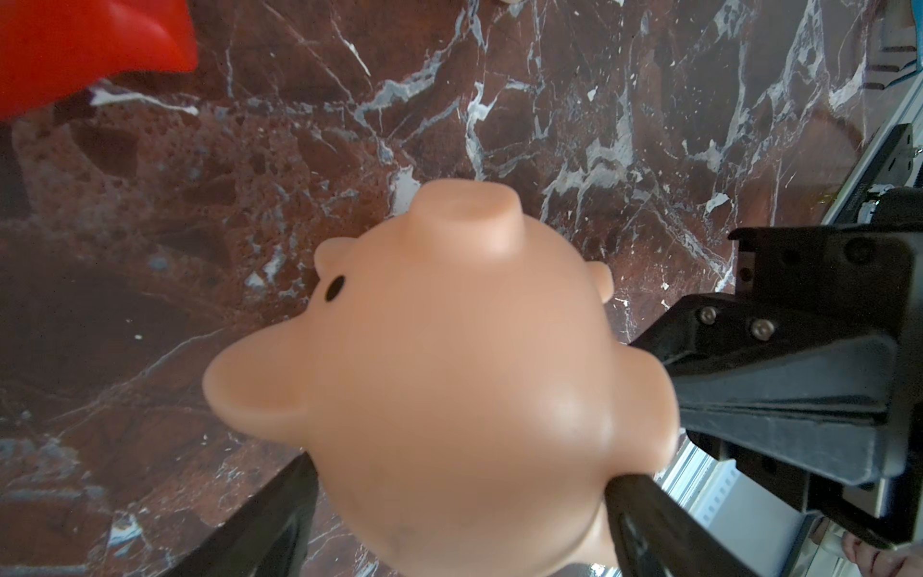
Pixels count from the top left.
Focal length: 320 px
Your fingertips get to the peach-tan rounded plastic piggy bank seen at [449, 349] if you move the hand 0 inches left, 2 inches up and 0 inches back.
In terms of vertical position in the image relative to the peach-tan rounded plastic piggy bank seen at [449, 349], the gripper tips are further down.
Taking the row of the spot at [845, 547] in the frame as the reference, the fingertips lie above it.
